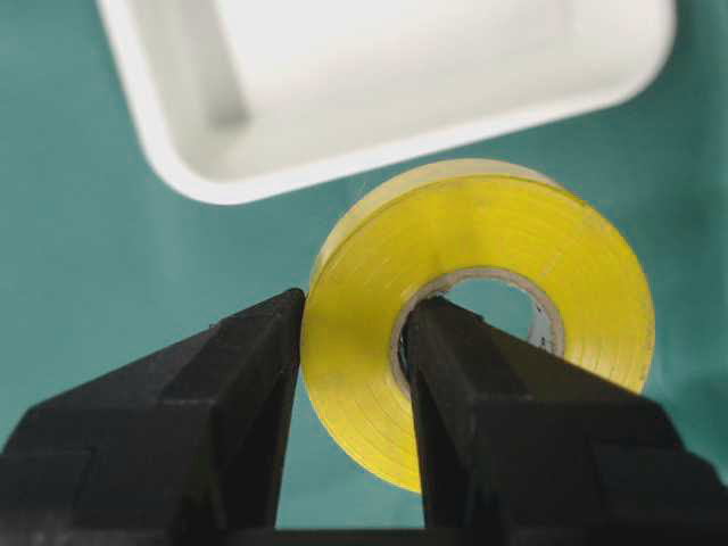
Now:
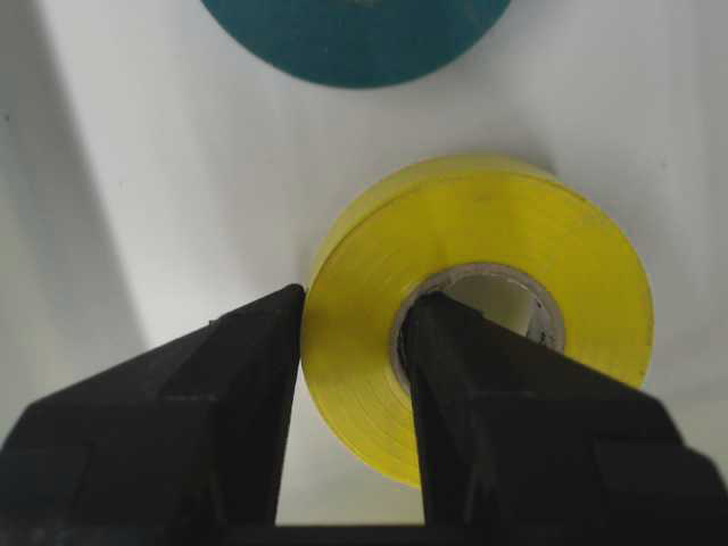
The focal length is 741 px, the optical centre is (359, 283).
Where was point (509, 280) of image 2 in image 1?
moved
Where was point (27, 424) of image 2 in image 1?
on the gripper
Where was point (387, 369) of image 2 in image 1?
moved
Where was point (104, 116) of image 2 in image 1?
out of view
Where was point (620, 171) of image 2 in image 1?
out of view
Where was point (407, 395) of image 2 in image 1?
moved
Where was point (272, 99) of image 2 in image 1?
out of view
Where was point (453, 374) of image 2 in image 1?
on the gripper
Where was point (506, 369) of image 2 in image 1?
on the gripper
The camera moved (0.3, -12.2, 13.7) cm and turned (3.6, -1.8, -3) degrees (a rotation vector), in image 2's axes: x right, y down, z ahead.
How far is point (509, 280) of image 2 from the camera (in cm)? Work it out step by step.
Match in image 1: it moved, so can't triangulate
Depth by eye ≈ 13.9 cm
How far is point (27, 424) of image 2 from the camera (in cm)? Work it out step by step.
Match in image 1: it moves with the camera, so can't triangulate
Depth by eye ≈ 8.3 cm
